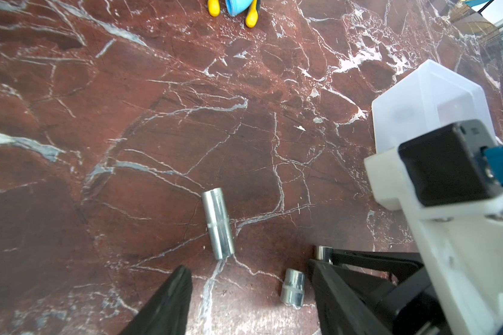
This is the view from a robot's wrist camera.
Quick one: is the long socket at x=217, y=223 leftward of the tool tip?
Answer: Yes
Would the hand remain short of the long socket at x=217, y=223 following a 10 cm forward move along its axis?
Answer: No
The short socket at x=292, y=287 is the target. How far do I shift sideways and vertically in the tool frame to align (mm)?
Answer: right by 33; down by 72
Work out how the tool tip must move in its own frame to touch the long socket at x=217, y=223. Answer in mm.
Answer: left by 25; down by 21; forward by 51
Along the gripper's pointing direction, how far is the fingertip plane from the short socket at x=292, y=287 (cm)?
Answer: 3.8
